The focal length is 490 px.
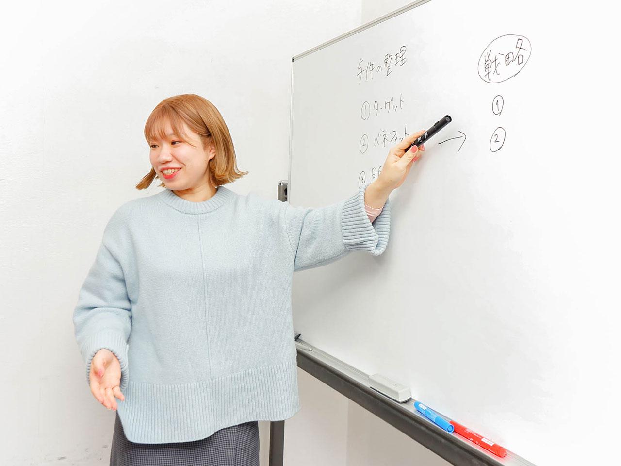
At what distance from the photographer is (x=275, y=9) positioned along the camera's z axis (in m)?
1.60

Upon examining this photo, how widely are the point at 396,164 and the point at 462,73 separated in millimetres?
192

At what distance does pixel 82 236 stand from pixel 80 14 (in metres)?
0.62

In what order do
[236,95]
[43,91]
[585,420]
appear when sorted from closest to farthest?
[585,420] < [43,91] < [236,95]

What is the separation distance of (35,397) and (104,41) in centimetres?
103

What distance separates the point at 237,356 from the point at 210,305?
12 centimetres

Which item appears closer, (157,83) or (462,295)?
(462,295)

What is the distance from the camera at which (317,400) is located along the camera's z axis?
5.85 ft

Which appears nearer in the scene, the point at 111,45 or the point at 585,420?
the point at 585,420

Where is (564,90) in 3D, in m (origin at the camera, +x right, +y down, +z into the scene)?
(0.35, -0.20, 0.68)

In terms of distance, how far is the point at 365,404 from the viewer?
3.42ft

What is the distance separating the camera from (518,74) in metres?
0.75

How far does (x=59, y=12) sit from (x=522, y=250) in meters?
1.32

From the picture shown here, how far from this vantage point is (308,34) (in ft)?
5.43

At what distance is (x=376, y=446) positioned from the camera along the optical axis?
1616mm

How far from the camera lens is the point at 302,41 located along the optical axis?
165cm

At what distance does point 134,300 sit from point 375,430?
963mm

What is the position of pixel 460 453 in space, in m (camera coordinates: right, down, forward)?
(0.25, 0.36, 0.82)

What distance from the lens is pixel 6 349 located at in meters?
1.37

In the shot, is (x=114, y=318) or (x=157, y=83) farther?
(x=157, y=83)

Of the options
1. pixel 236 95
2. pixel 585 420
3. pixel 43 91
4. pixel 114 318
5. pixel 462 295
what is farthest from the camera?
pixel 236 95

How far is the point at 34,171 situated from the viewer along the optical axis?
1.35 m

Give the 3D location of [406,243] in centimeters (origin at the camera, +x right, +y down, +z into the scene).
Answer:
(19, 2, 97)
